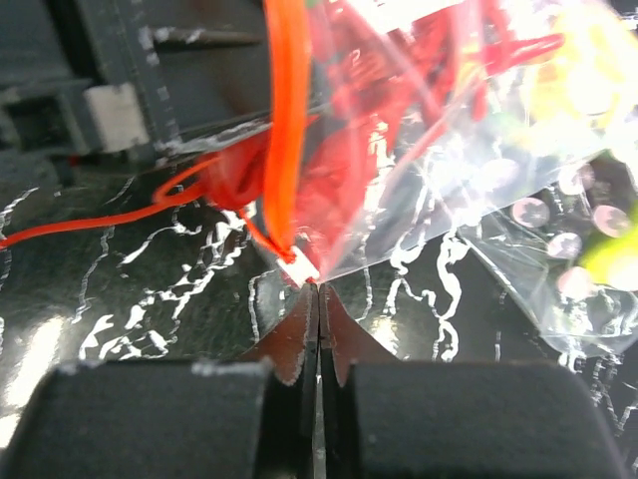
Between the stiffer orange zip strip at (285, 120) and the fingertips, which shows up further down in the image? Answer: the fingertips
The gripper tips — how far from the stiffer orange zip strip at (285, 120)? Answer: 6.8 cm
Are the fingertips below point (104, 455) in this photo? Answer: no
